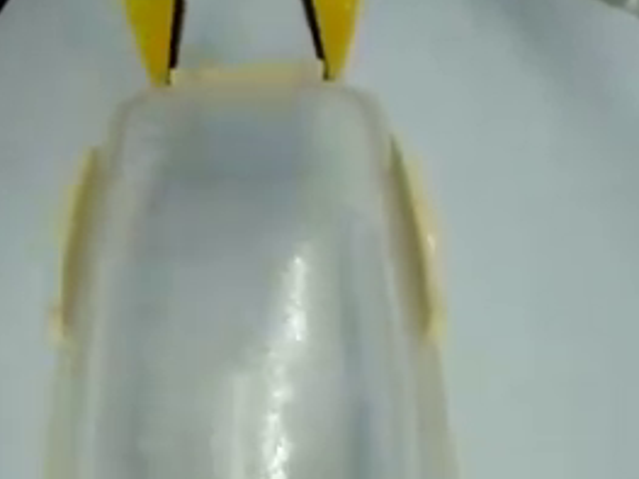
Of the spot at pixel x=69, y=156 and the spot at pixel x=18, y=57, the camera is closer to the spot at pixel x=69, y=156.
The range from the camera to the spot at pixel x=302, y=18 is 415 mm.
The spot at pixel x=538, y=120 has a depth from the camera of 389 mm.
Of the spot at pixel x=474, y=341 and the spot at pixel x=8, y=361, the one sitting further away is the spot at pixel x=474, y=341.
A straight line from the spot at pixel x=108, y=35 to the spot at pixel x=474, y=341 would be 352 mm long.
As far as I can tell, the spot at pixel x=108, y=35 is 375 mm from the camera.
The segment joining the spot at pixel x=302, y=18 and the spot at pixel x=538, y=120 has a length of 208 mm.
